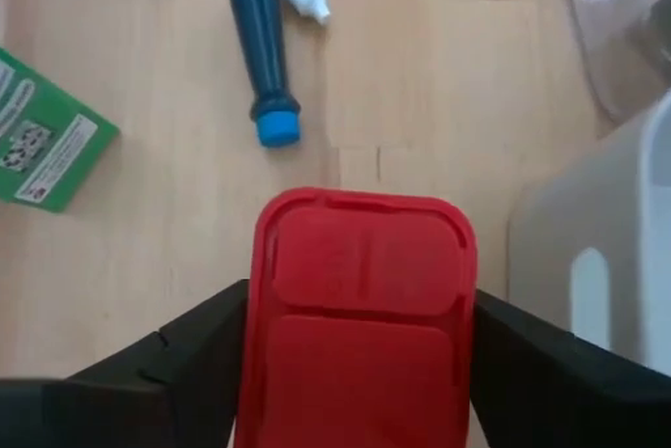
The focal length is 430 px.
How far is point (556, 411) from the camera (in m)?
0.064
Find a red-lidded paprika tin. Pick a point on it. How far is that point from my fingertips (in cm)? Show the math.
Where the fingertips would meet: at (361, 296), depth ≈ 10.9 cm
Red-lidded paprika tin: at (362, 315), depth ≈ 8.8 cm
Forward = object depth − fingertip depth = 8.8 − 10.9 = -2.1 cm
Right of the fingertips ≈ -0.2 cm
Down from the fingertips ≈ 0.0 cm
Straight-line distance = √(forward² + right² + down²) = √((-2.1)² + (-0.2)² + 0.0²) = 2.1 cm
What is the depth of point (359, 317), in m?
0.088
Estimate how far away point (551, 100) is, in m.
0.176
